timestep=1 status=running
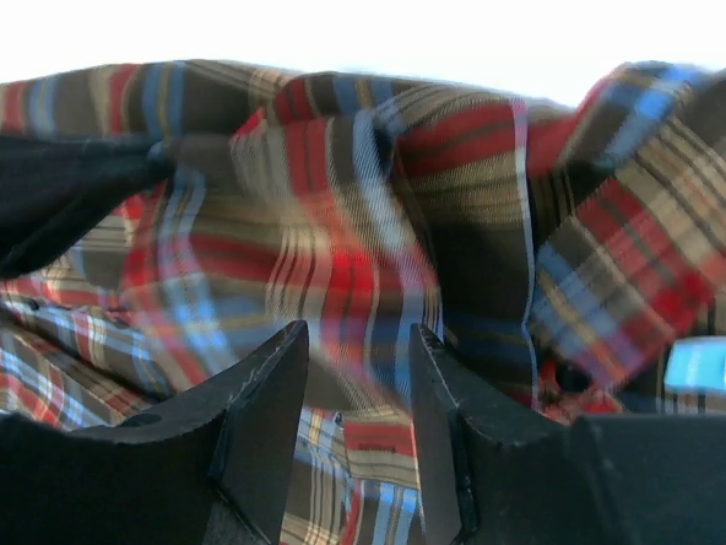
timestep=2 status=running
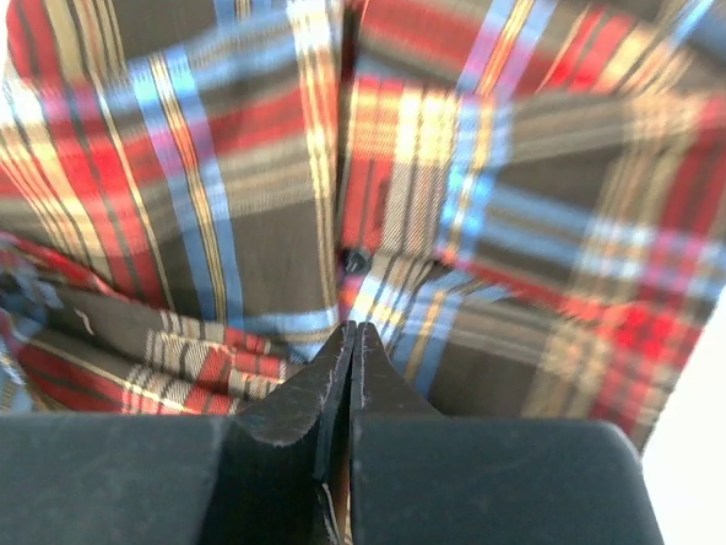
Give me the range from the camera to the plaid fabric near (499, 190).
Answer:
I'd estimate 177 mm.
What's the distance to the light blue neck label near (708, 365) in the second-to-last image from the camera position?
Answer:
The light blue neck label near (708, 365) in the second-to-last image sits about 163 mm away.
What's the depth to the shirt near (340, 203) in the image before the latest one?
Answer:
162 mm or so.
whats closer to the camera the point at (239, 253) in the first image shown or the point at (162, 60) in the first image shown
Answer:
The point at (239, 253) in the first image shown is closer.
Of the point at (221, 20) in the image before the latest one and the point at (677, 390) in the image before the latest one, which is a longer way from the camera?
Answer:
the point at (221, 20) in the image before the latest one
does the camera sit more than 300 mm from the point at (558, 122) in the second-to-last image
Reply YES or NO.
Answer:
NO.
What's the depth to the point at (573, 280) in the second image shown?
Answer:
That's 181 mm.
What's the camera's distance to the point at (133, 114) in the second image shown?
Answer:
169 mm.
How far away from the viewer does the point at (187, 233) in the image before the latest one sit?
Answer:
205 mm from the camera.
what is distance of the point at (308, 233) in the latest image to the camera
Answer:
Somewhere near 177 mm.
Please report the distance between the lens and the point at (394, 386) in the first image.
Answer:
I'd say 179 mm.
